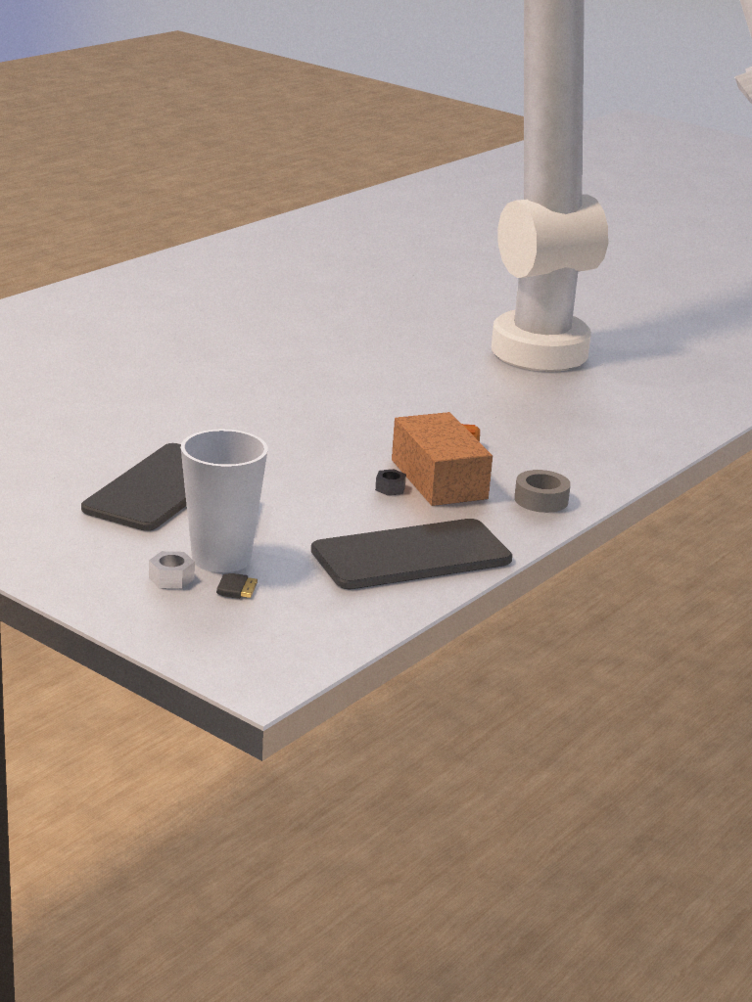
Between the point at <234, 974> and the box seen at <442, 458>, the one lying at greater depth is the point at <234, 974>.
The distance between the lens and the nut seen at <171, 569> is 1.42 metres.
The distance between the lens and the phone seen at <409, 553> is 1.49 metres.
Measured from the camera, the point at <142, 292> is 2.03 metres away.
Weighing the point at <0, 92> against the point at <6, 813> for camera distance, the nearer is the point at <6, 813>.
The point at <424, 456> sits 1.59 metres from the camera.
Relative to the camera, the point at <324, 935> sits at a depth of 2.45 metres.
